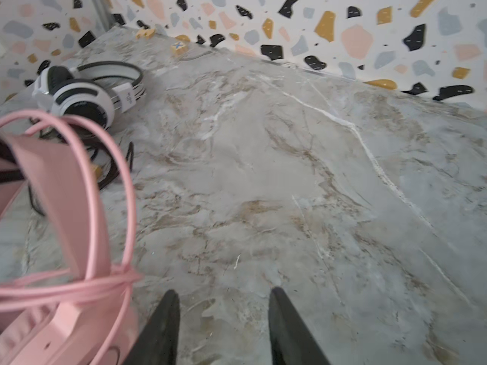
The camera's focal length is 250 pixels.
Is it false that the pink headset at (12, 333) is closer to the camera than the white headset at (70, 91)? no
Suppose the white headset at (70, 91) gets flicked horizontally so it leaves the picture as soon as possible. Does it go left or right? left
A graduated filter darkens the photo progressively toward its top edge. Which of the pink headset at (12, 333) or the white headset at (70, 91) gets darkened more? the white headset
